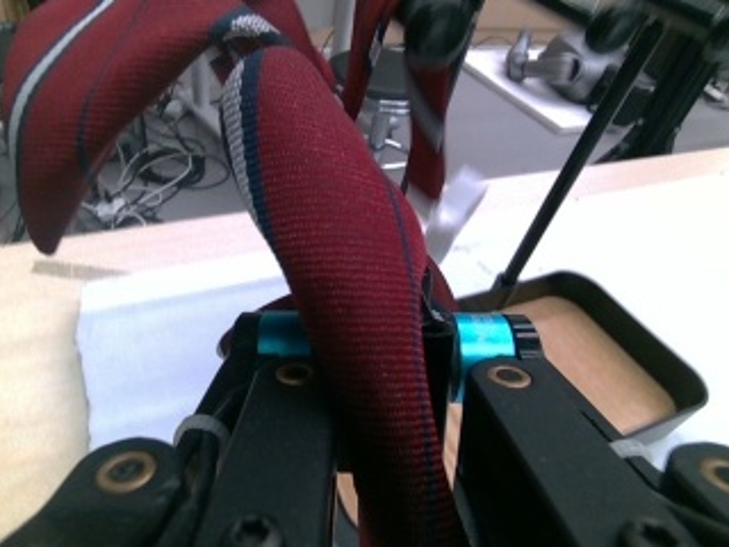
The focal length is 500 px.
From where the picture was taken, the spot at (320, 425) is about 65 mm away.
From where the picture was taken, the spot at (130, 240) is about 335 mm away.
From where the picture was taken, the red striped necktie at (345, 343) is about 71 mm away.
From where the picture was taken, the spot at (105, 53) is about 84 mm away.
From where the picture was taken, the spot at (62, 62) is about 85 mm away.
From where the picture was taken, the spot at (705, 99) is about 2815 mm away.
